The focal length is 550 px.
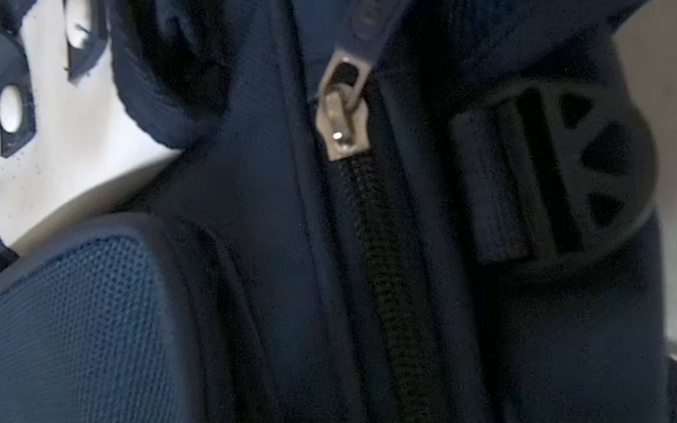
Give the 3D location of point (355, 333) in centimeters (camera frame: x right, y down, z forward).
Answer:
(0.3, 1.8, 9.0)

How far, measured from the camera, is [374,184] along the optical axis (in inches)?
3.40

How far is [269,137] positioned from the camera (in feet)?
0.312

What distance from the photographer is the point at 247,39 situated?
0.096 meters

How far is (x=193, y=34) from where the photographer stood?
0.099m

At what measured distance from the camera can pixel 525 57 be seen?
8.1cm

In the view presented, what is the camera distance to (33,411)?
15.7 centimetres

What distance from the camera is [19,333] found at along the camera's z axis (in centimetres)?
15.3

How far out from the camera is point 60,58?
0.134 m

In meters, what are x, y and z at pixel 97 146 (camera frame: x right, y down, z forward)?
(-0.054, -0.014, 0.121)

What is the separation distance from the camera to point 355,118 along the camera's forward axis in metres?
0.085
